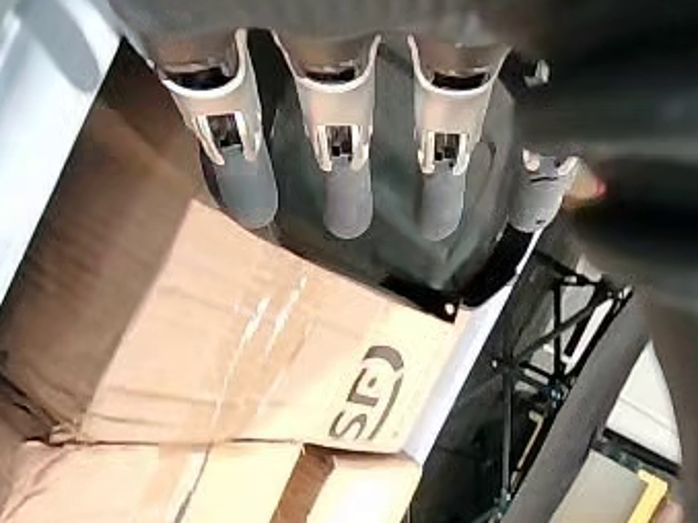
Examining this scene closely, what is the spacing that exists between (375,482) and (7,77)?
34.1cm

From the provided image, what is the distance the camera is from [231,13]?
93mm

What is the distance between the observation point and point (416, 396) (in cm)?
44.3

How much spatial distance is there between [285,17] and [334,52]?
1.52 inches

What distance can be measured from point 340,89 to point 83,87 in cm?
8.9

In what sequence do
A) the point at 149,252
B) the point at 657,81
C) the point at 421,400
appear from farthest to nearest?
the point at 421,400 → the point at 149,252 → the point at 657,81

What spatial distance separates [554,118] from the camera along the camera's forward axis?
2.53 inches

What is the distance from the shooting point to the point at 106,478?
251mm

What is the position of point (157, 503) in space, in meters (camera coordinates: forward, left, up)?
(0.278, 0.085, -0.109)

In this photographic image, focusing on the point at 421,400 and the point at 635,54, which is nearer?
the point at 635,54

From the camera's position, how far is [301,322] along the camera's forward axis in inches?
11.87

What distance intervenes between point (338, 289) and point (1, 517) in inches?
6.53

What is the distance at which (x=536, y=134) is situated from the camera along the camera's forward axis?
0.069m

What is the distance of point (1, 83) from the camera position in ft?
0.614

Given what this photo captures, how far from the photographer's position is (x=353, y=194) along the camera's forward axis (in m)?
0.185

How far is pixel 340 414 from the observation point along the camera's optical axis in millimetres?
366

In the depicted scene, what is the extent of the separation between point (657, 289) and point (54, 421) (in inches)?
9.03

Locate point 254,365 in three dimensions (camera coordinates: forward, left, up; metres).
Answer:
(0.289, 0.043, -0.049)

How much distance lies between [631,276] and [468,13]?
4.1 centimetres

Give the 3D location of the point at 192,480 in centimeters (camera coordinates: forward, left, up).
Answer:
(29.1, 7.3, -10.4)

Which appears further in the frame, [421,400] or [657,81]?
[421,400]

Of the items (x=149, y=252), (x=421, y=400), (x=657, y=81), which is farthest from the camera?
(x=421, y=400)
